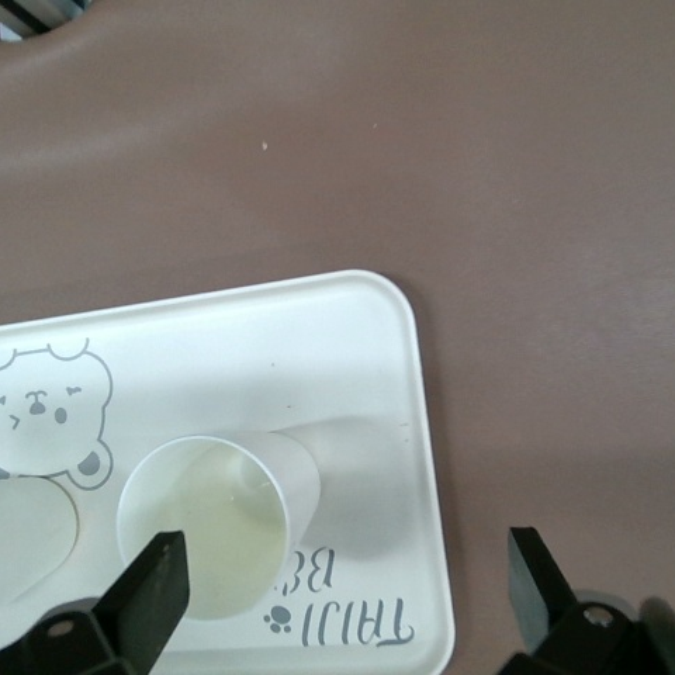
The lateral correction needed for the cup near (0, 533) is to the left.
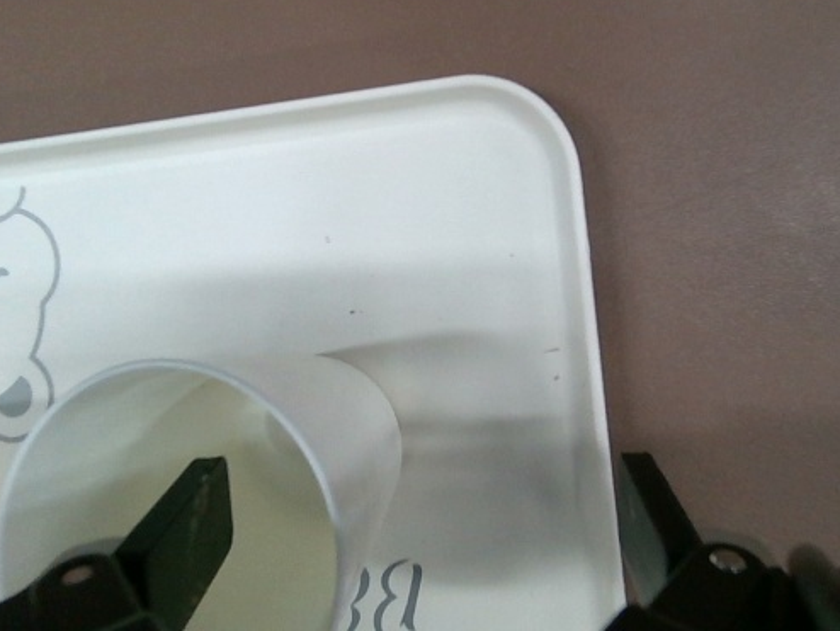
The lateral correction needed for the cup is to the left.
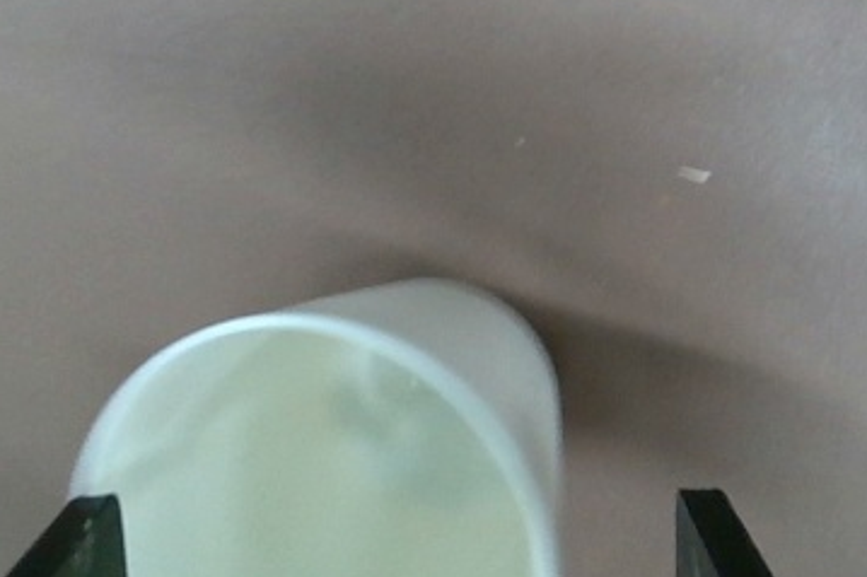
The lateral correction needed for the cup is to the left.
